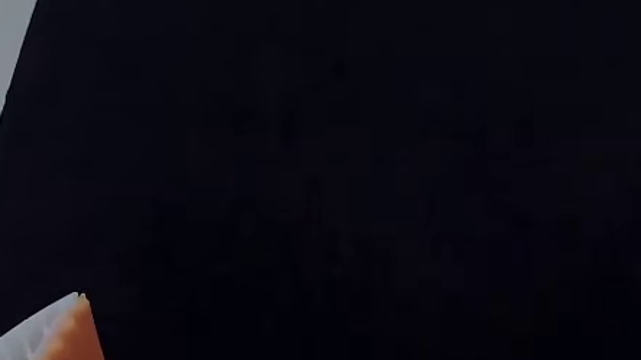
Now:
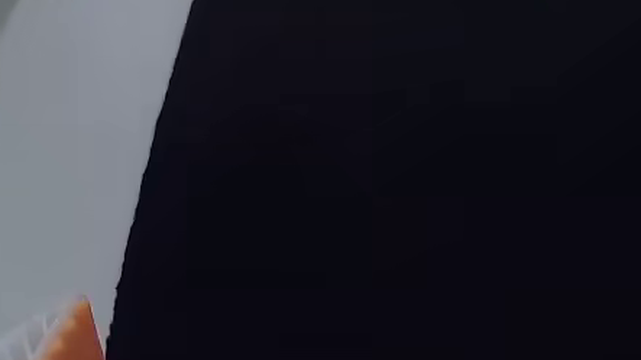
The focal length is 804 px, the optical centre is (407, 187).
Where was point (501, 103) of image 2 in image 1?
out of view
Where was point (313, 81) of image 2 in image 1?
out of view
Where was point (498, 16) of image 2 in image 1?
out of view
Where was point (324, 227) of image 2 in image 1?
out of view
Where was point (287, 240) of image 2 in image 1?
out of view
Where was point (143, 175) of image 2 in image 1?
out of view
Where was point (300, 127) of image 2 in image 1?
out of view
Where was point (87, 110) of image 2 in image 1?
out of view
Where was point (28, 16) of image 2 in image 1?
out of view
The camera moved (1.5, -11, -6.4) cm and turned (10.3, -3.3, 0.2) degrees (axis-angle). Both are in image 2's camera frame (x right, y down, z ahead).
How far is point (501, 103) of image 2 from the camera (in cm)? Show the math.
Same point in image 1: out of view, so can't triangulate
Depth ≈ 48.3 cm
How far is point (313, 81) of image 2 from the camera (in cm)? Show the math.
Same point in image 1: out of view, so can't triangulate
Depth ≈ 52.9 cm
